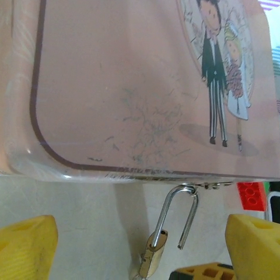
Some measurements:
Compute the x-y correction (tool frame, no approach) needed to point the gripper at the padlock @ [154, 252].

right: 11 mm, down: 81 mm

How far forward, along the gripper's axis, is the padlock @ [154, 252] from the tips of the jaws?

51 mm

